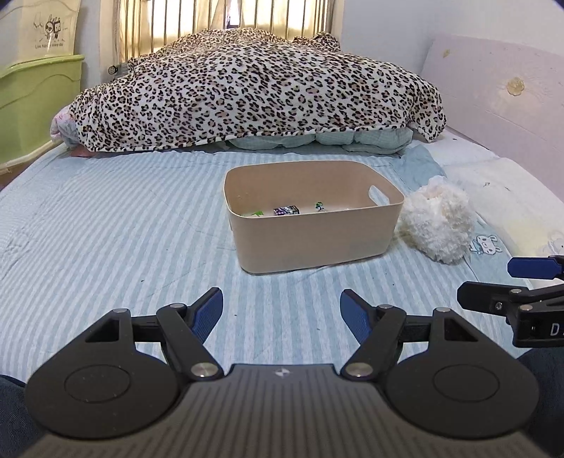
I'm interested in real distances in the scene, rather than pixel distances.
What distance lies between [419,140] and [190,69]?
900 millimetres

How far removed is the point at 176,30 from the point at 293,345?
2.232 meters

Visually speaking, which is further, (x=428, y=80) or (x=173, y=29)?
(x=173, y=29)

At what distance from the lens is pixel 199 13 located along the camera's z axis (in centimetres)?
144.2

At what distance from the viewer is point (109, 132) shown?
0.749 metres

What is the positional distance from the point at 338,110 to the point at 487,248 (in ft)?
2.010

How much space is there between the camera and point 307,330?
1.095 feet

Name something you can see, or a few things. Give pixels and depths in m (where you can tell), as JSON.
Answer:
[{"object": "white fluffy plush toy", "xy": [441, 222], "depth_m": 0.429}, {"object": "leopard-print blanket", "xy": [254, 92], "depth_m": 0.742}, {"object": "beige plastic bin", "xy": [310, 243], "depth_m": 0.391}, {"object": "pale headboard panel", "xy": [501, 92]}]

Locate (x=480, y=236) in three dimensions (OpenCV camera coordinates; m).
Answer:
(0.482, 0.020, 0.509)

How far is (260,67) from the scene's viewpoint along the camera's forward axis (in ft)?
2.405

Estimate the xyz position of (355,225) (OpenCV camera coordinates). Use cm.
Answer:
(11.0, -0.5, 38.9)

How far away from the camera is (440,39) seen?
1038 mm

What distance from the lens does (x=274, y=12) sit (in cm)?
151.1

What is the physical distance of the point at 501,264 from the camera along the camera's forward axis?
437 millimetres

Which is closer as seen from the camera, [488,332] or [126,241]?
[488,332]

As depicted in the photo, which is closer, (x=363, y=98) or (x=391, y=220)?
(x=391, y=220)

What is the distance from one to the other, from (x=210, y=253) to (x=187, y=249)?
43mm

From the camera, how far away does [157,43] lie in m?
1.524
